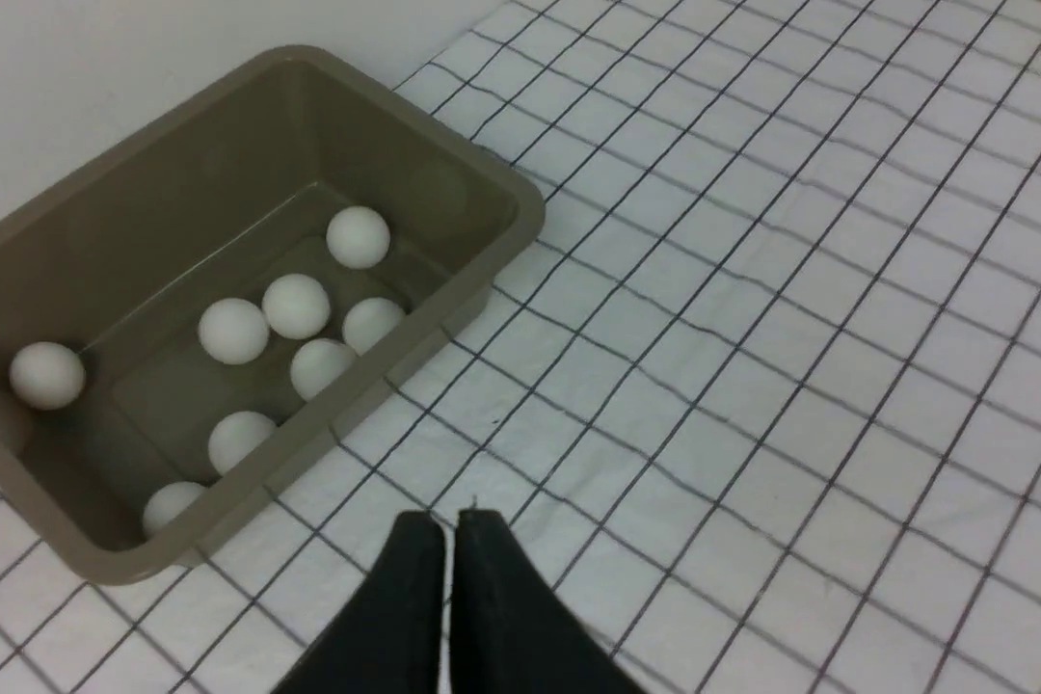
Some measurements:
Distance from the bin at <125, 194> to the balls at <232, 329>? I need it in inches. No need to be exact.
4 in
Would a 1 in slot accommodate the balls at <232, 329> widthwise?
no
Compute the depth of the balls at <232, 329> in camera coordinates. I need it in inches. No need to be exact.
20 in
